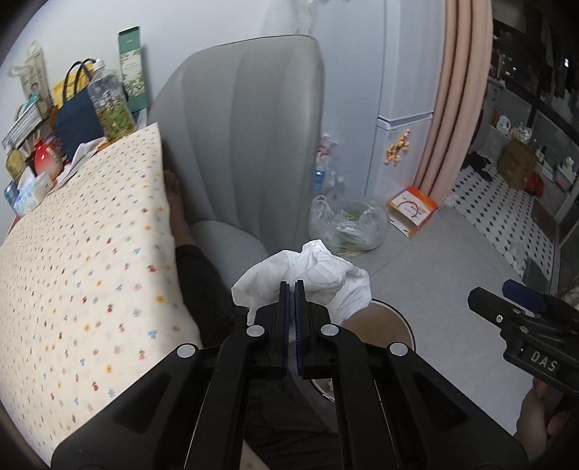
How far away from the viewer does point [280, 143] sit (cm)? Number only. 31.9
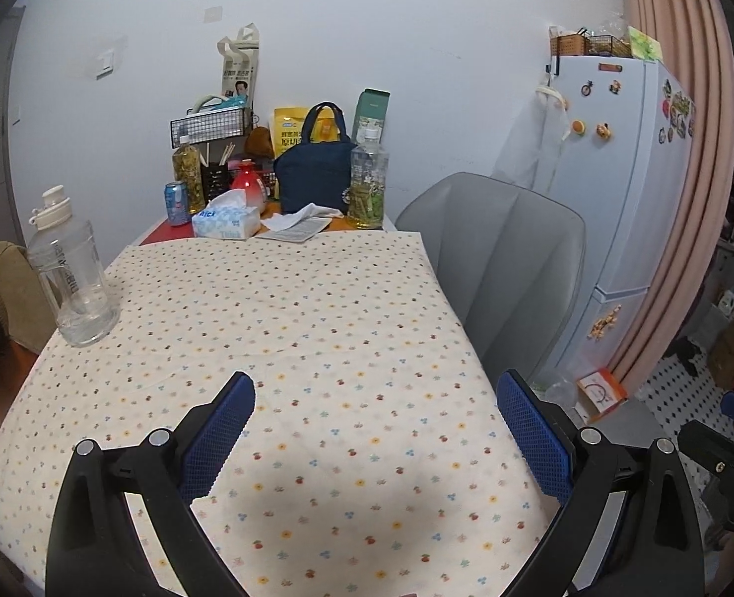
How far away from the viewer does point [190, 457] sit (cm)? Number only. 6.3
